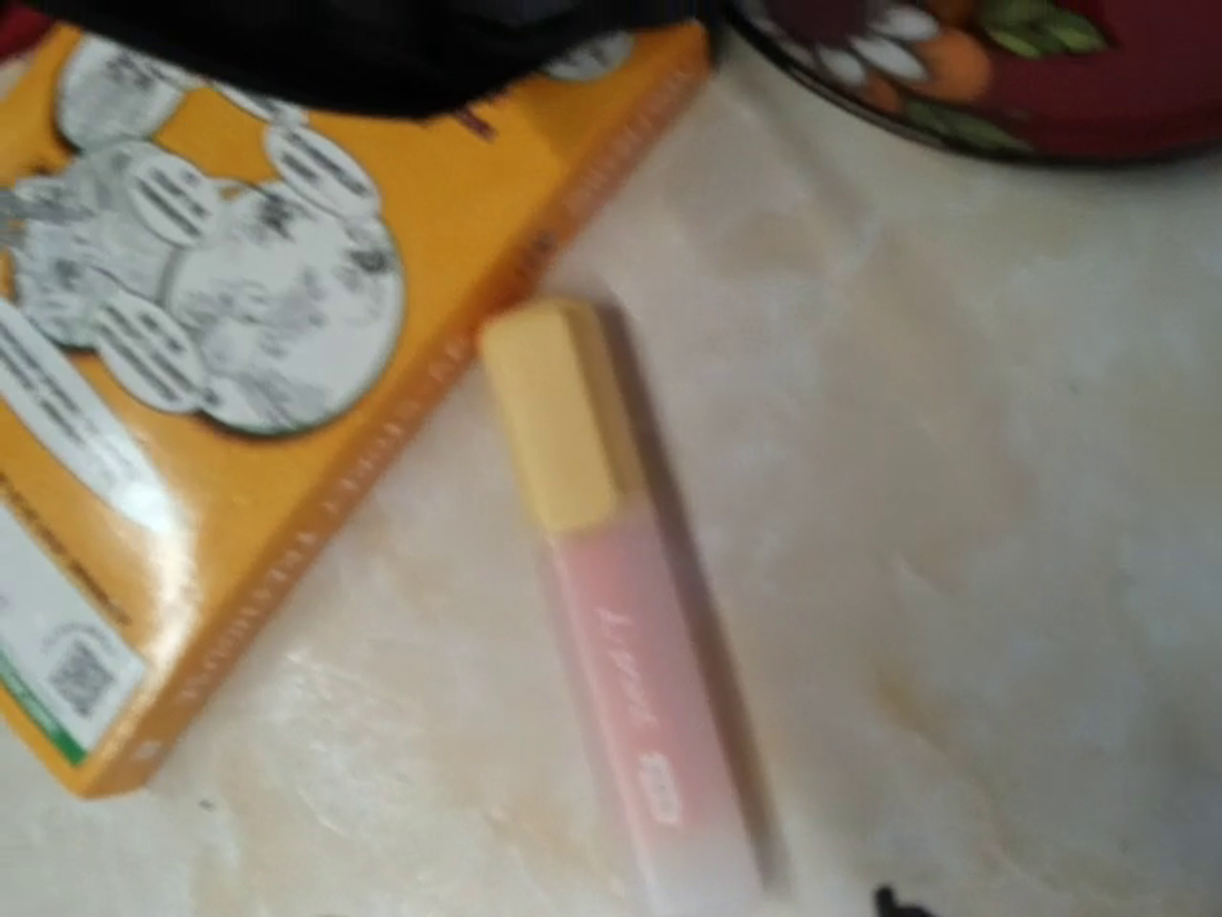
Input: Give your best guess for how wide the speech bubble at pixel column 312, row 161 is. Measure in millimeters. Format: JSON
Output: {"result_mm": 12}
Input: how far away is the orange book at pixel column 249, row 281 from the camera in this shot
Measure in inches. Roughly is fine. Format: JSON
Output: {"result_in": 7}
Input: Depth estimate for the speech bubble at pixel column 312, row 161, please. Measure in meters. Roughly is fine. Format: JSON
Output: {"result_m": 0.18}
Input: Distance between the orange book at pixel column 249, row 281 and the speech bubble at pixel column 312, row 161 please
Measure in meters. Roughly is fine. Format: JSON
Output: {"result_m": 0.03}
